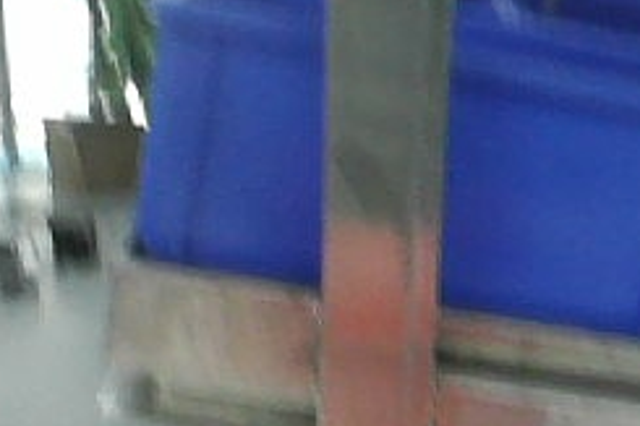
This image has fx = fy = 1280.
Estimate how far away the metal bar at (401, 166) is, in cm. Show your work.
Actual span ≈ 5.8 cm
Edges: (327, 165), (442, 168)
Span in the image = sqrt((442 - 327)^2 + (168 - 165)^2) = 115 px
Distance = focal length * actual span / span in the image = 1280 * 5.8 / 115 = 64.6 cm
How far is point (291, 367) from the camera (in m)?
0.76
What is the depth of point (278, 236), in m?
0.77
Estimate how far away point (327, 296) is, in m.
0.68
